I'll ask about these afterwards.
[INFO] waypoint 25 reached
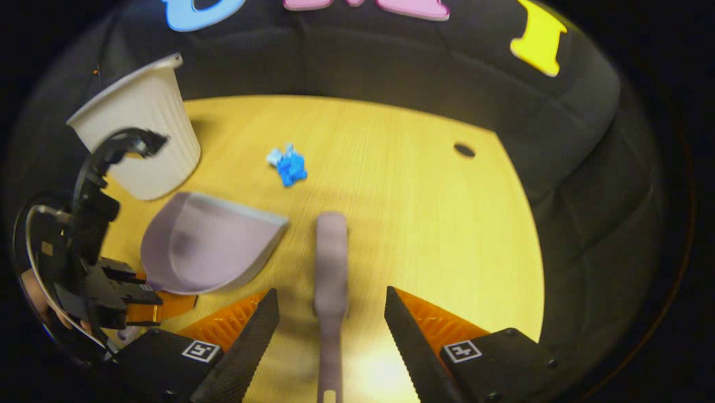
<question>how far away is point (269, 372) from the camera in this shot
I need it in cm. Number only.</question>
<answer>15.9</answer>
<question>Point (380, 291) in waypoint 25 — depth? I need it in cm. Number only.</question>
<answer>24.2</answer>
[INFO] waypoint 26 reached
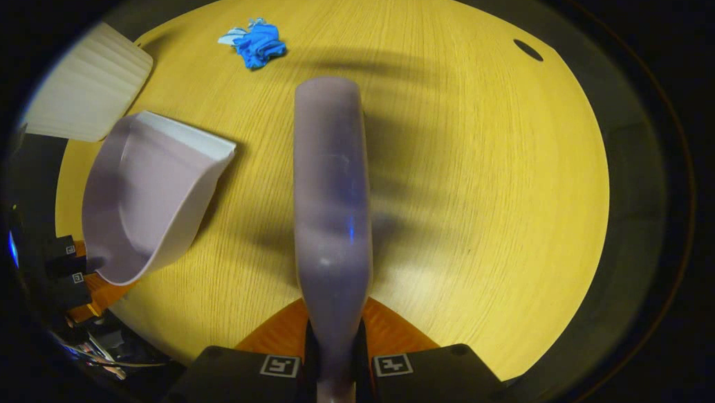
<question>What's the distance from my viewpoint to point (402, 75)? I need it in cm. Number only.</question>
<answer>16.7</answer>
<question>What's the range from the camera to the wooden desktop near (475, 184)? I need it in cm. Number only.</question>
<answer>15.9</answer>
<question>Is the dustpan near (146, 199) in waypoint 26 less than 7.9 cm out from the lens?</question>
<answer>no</answer>
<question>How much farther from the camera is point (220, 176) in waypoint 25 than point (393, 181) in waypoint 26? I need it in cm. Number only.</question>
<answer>18.1</answer>
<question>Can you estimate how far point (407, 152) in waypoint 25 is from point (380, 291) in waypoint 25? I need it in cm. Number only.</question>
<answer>30.1</answer>
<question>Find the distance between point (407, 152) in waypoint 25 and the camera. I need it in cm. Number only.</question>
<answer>42.3</answer>
